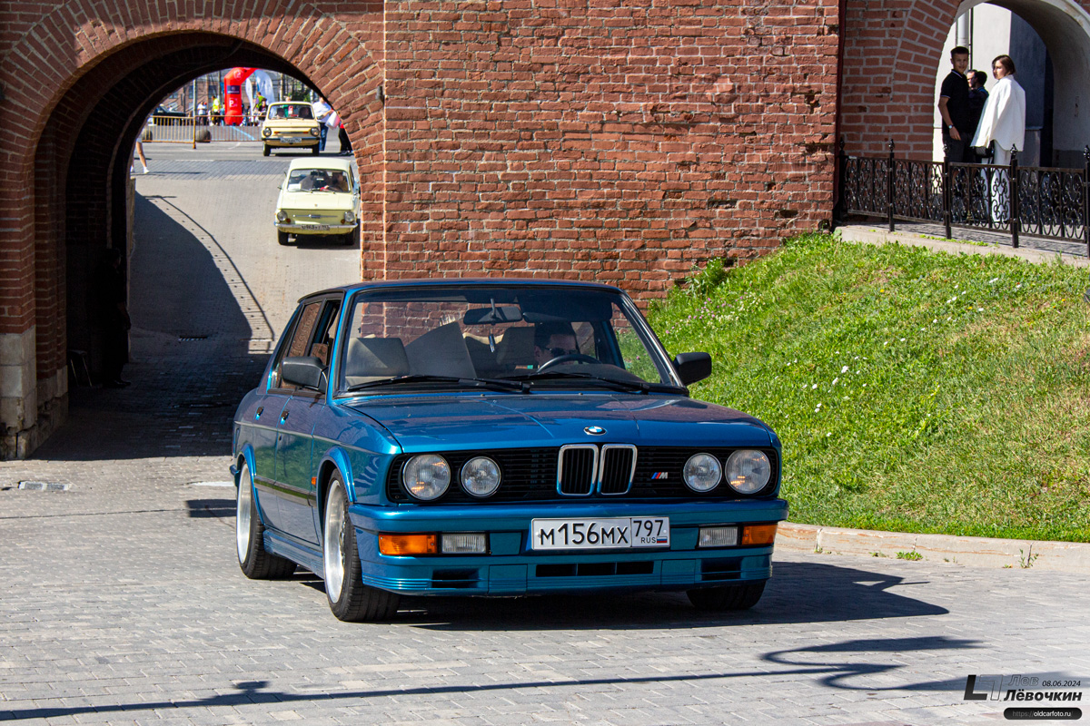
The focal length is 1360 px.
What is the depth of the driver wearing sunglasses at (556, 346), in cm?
703.9
